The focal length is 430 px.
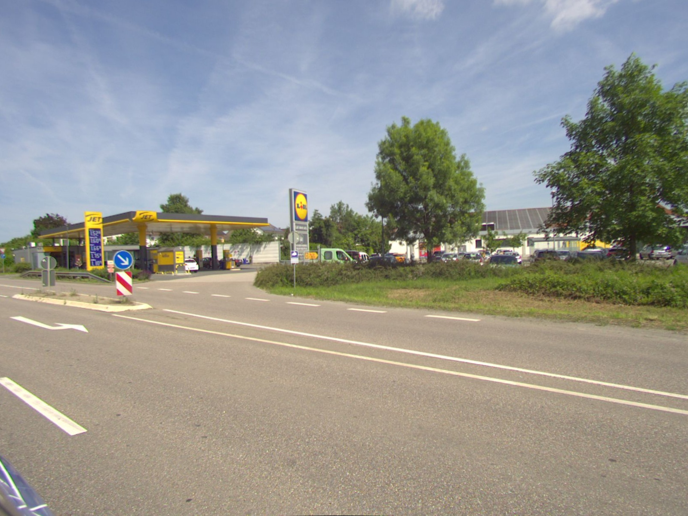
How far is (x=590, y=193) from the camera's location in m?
18.0

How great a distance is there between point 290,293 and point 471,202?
9.67 meters

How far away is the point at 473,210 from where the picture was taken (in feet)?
75.0

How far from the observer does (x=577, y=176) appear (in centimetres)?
1919

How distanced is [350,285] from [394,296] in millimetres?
3510

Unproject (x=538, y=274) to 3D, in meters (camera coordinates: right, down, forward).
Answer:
(6.88, 0.59, 15.19)

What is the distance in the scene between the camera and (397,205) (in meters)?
20.6

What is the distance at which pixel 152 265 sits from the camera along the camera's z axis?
44.5m

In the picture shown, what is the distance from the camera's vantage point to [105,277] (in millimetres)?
34707

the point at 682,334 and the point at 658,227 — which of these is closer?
the point at 682,334

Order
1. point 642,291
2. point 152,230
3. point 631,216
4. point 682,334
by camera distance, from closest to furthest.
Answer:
1. point 682,334
2. point 642,291
3. point 631,216
4. point 152,230

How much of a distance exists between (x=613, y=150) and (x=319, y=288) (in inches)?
612

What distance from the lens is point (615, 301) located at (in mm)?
13210

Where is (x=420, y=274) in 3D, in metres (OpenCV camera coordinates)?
(3.47, 0.75, 19.48)

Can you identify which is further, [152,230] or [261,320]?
[152,230]

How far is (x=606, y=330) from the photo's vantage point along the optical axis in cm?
842

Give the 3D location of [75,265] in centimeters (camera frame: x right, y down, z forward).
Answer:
(-3050, 77, 4876)

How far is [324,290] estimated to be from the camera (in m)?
20.4

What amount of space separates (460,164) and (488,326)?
46.3 ft

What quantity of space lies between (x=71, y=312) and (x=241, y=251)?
5450cm

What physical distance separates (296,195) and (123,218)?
2160 cm

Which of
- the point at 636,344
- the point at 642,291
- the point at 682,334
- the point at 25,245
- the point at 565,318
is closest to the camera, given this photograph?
the point at 636,344

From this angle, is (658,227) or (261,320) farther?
(658,227)
